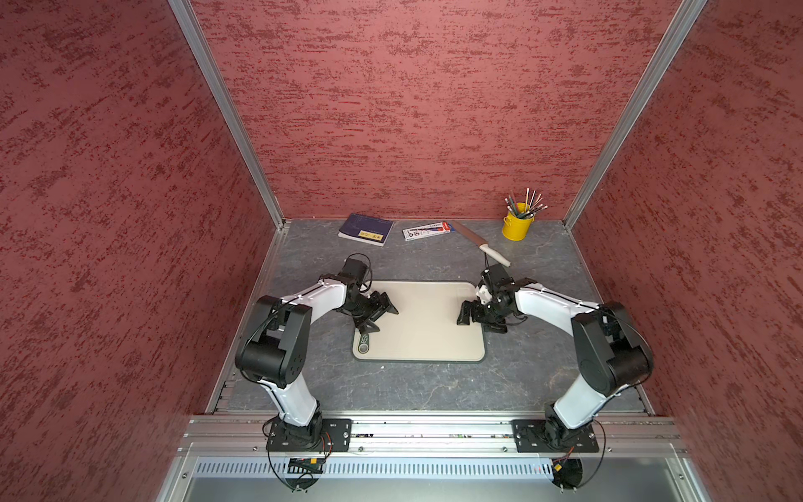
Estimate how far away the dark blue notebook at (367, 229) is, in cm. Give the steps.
Endpoints: (345, 223), (389, 235)
Real span ≈ 18.7 cm
Apparent span = sqrt((389 - 345)^2 + (235 - 223)^2) = 46 px
Focal length ≈ 300 px
Distance from the camera = focal length * real span / apparent span = 300 * 18.7 / 46 = 122.0 cm
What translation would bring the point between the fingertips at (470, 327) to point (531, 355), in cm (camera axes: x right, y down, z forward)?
17.2, 7.6, -3.2
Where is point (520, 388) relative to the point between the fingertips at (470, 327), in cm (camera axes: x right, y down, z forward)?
11.9, 14.5, -9.2
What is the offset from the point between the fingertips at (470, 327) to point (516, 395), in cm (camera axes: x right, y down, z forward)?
10.5, 15.8, -10.2
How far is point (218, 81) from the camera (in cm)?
83.4
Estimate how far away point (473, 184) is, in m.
1.134
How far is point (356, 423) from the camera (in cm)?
78.5
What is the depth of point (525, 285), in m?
0.688
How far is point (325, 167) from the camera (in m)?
1.072
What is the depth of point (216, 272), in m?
0.871
